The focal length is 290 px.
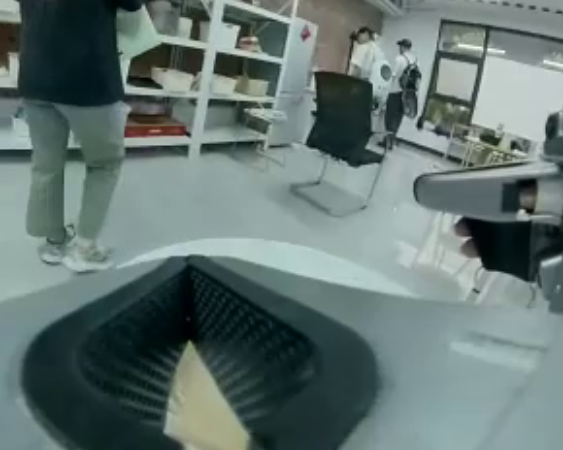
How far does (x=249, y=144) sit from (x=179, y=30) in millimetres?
1642

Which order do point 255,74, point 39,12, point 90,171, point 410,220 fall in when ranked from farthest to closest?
point 255,74
point 410,220
point 90,171
point 39,12

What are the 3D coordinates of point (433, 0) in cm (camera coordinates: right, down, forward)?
(339.8, -397.8, 477.1)

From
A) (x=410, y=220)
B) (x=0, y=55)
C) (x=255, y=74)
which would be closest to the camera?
(x=0, y=55)

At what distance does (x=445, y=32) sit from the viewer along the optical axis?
16.401 feet

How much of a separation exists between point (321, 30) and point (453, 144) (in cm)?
342.6

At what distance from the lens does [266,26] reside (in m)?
2.747

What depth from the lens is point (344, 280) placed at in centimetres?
50.2

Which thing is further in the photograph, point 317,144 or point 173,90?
point 317,144

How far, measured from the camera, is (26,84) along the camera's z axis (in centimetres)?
59.0

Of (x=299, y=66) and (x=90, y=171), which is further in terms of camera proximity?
(x=299, y=66)

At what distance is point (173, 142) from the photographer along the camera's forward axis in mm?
2307

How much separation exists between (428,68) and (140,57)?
5.616m

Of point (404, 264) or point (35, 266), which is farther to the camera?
point (404, 264)

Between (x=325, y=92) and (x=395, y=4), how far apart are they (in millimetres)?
4349

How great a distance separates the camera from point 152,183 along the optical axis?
1.943 m

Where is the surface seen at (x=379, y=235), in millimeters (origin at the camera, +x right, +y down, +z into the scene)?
(700, 95, 2272)

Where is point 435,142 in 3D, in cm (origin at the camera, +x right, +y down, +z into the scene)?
(308.9, -139.5, 574.7)

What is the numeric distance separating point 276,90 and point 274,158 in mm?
737

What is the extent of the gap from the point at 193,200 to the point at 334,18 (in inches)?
158.94

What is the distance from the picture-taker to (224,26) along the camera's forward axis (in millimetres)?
2101

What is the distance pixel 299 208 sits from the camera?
2.296 m

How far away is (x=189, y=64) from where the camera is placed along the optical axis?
252.4 centimetres
